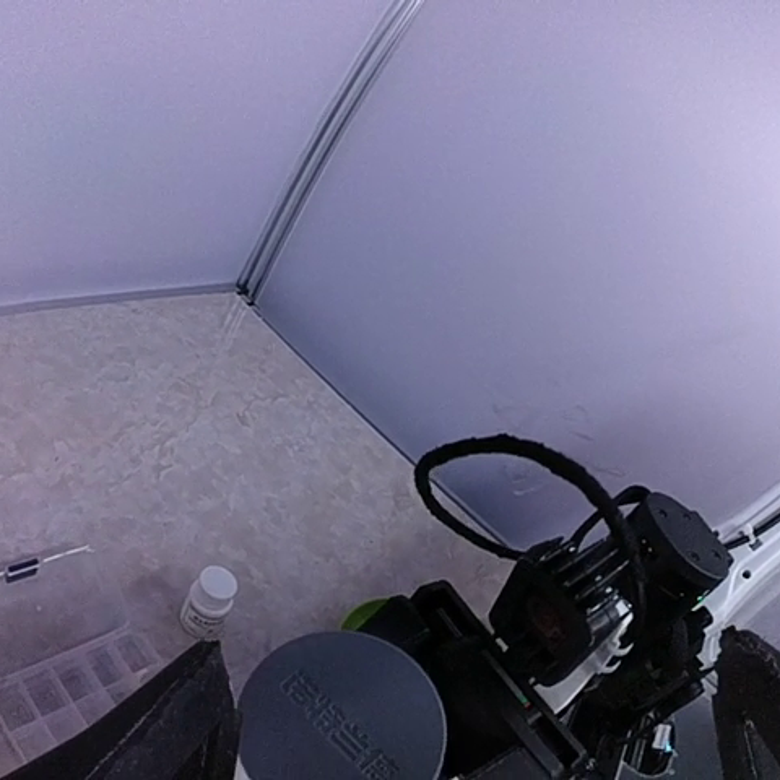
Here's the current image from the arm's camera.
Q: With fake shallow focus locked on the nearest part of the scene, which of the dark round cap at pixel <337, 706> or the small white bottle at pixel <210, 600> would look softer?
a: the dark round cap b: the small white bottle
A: b
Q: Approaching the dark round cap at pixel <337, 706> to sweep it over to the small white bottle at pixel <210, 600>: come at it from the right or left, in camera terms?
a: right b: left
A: a
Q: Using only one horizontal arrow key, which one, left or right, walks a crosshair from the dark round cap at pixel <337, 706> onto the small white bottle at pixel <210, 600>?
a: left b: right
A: a
